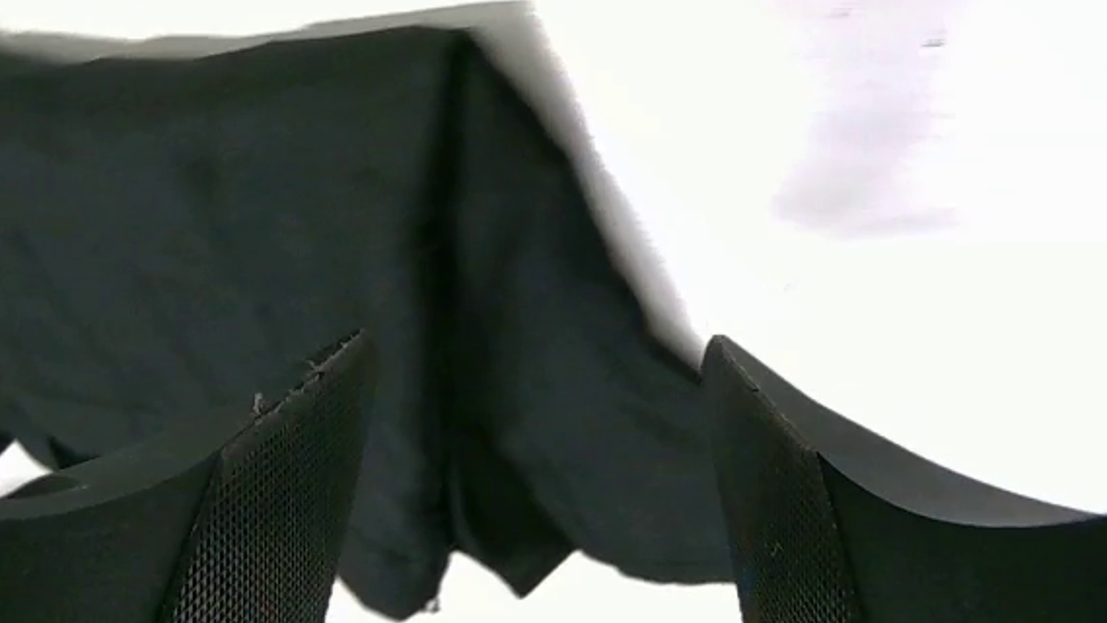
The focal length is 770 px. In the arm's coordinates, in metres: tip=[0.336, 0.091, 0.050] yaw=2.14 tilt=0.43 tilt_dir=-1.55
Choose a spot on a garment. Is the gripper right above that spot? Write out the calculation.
Garment: at (158, 232)
Spot straight below the gripper: (591, 262)
Offset right in the picture ≈ -0.106 m
Offset up in the picture ≈ -0.004 m
Picture right, in the arm's axes = (cos(yaw), sin(yaw)) = (cos(2.14), sin(2.14)) = (-0.539, 0.842)
Picture up, in the arm's axes = (-sin(yaw), cos(yaw)) = (-0.842, -0.539)
Move = offset right × picture right + offset up × picture up = -0.106 × (-0.539, 0.842) + (-0.004) × (-0.842, -0.539) = (0.061, -0.087) m
Goal = tip + move = (0.336, 0.091) + (0.061, -0.087) = (0.397, 0.004) m
Distance to move = √(0.061² + (-0.087)²) = 0.106 m
Lined up (within 0.02 m)? 0.106 ≥ 0.02, so no
